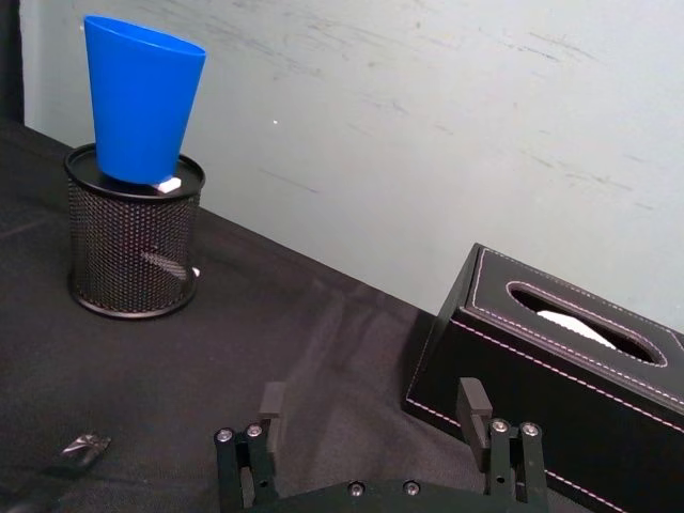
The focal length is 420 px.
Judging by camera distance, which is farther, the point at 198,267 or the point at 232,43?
the point at 232,43

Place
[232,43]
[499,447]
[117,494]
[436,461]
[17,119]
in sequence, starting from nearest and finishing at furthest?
[499,447], [117,494], [436,461], [232,43], [17,119]

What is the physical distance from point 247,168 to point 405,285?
0.360m

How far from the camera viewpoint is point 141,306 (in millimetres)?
290

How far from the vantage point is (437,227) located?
0.702 m

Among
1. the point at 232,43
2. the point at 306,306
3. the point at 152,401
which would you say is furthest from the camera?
the point at 232,43

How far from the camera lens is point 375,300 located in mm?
406

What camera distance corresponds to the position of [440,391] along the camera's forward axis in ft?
0.927

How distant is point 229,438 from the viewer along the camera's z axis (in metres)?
0.137

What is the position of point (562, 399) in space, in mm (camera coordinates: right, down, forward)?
(134, 86, 252)

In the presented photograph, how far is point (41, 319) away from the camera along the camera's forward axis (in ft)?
0.884

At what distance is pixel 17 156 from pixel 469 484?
523 millimetres

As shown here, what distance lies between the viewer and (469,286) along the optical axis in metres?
0.288

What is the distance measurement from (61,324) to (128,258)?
2.52 inches

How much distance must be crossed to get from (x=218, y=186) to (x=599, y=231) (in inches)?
25.74

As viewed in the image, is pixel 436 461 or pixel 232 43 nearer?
pixel 436 461

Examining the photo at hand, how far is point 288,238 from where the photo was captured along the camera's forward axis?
0.803 m

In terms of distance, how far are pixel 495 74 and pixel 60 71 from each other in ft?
2.650

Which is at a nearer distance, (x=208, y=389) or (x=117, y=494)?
(x=117, y=494)

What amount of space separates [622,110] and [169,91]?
0.590 m

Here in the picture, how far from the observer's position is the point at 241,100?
723mm

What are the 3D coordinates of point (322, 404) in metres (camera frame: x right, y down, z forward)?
(-0.012, 0.097, 0.278)

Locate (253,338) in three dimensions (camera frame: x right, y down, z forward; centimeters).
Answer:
(-6.5, 6.0, 31.3)
